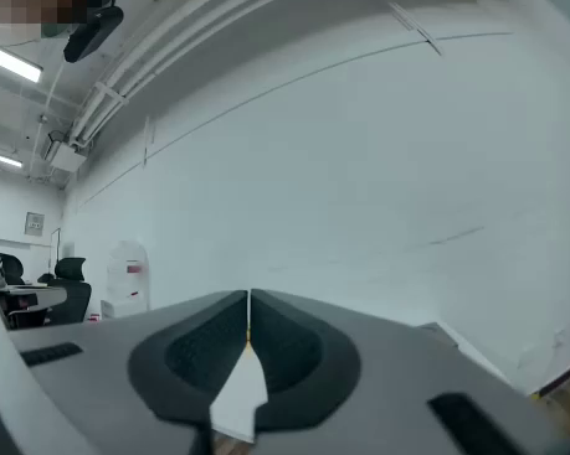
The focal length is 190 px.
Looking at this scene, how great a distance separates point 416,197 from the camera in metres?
0.72

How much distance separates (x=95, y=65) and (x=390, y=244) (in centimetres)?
334.0

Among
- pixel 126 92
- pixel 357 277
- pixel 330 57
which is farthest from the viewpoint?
pixel 126 92

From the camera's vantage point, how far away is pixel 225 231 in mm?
982

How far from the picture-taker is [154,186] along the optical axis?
1227 millimetres

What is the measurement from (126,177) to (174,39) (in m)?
1.36

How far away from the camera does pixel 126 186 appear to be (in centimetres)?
138.5

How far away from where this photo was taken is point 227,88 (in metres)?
1.08

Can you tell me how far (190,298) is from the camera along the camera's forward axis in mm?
1019

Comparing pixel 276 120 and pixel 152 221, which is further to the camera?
pixel 152 221

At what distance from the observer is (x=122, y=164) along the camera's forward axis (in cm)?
145.7

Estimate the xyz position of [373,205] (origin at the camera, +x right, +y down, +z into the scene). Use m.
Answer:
(0.372, -0.086, 0.772)

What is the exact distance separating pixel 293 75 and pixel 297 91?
0.14 meters

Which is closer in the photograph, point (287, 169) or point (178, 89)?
point (287, 169)

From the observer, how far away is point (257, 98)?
995mm

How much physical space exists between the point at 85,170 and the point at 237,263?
332.7 centimetres

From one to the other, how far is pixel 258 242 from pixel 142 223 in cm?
105.7

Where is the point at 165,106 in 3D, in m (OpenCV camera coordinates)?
(-1.103, -1.141, 1.309)

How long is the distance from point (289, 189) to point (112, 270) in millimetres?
1291

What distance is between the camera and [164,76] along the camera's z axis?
1370 millimetres

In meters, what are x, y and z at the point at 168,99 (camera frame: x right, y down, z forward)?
(-1.088, -1.213, 1.308)

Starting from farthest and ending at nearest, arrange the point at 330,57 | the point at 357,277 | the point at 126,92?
the point at 126,92
the point at 330,57
the point at 357,277

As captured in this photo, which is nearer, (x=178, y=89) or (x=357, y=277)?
(x=357, y=277)
